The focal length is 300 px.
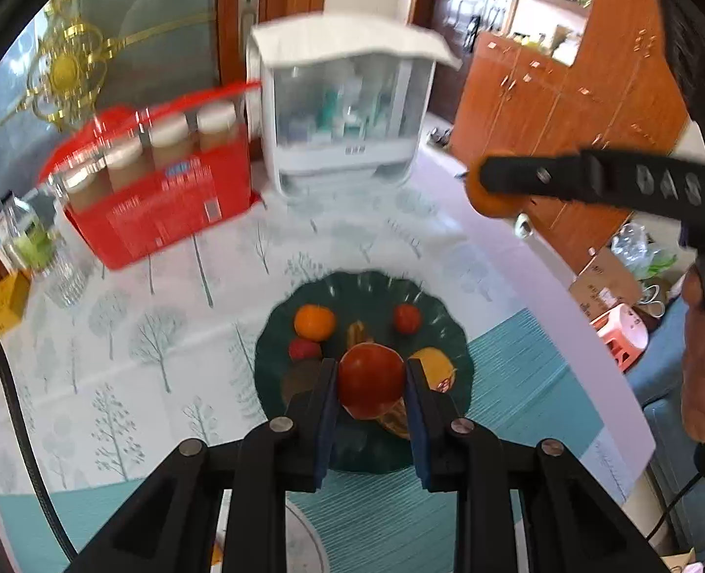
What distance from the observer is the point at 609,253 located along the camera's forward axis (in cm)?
103.1

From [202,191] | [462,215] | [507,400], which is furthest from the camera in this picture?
[462,215]

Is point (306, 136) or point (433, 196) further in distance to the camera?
point (433, 196)

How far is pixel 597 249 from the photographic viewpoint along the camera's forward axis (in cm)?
129.2

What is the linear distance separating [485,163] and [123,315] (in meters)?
0.462

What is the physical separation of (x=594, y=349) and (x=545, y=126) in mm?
1575

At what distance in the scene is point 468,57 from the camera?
1875 mm

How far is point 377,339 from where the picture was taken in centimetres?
34.9

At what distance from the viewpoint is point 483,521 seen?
0.142 feet

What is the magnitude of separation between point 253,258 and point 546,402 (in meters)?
0.453

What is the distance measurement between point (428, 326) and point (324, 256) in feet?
0.581

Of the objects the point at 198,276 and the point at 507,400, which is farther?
the point at 198,276

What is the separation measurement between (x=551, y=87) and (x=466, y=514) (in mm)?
1930

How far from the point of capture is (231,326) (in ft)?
1.158

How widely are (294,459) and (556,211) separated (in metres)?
1.955

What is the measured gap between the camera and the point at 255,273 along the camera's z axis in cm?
40.3

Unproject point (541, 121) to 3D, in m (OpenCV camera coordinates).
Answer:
(1.089, -0.977, 1.308)

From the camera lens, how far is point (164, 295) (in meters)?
0.369

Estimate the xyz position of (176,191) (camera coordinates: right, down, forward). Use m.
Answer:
(-0.244, -0.131, 0.350)

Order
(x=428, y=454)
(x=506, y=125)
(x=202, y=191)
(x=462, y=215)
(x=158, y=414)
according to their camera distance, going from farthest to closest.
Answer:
1. (x=506, y=125)
2. (x=462, y=215)
3. (x=202, y=191)
4. (x=158, y=414)
5. (x=428, y=454)

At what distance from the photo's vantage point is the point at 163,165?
31.4cm

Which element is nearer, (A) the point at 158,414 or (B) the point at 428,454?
(B) the point at 428,454

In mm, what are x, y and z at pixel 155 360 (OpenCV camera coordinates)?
(-250, 91, 312)
